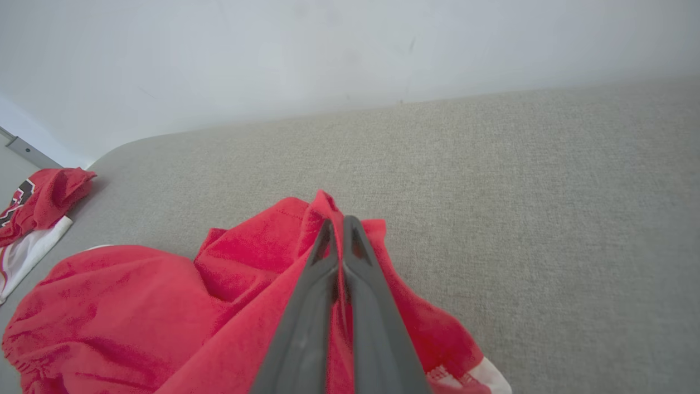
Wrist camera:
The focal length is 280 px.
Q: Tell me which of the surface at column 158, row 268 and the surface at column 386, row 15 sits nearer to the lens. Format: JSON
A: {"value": "surface at column 158, row 268"}
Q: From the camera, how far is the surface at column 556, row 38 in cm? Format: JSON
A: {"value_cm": 31}
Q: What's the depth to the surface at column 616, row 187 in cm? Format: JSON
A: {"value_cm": 16}
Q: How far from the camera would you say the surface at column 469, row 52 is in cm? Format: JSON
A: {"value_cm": 35}
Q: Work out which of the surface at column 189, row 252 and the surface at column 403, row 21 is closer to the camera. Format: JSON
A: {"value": "surface at column 189, row 252"}
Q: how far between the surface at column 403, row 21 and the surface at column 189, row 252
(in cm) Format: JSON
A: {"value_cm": 35}
